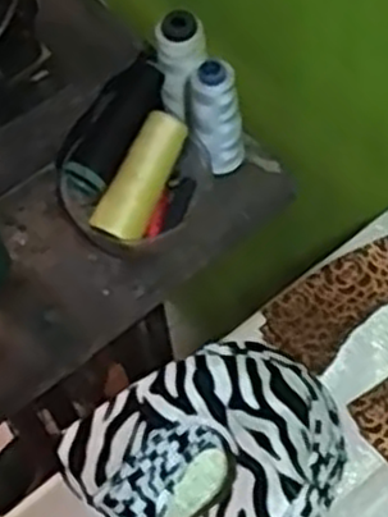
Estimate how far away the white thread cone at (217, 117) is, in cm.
75.7
